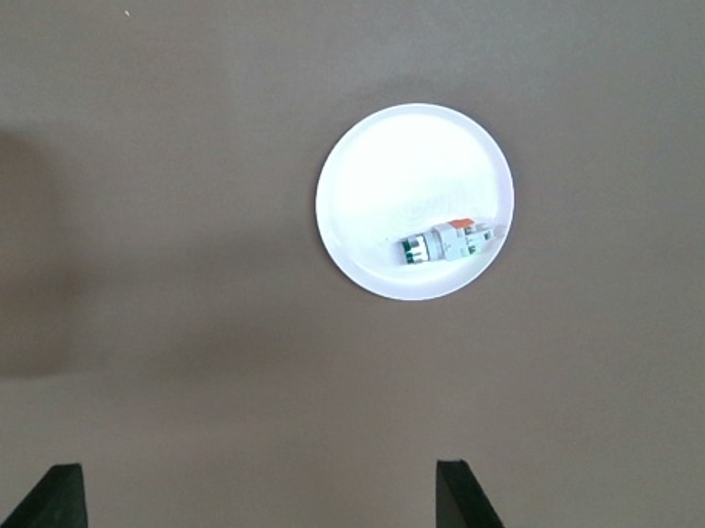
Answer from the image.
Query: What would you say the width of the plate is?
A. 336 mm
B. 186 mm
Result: B
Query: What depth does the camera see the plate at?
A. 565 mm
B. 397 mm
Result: A
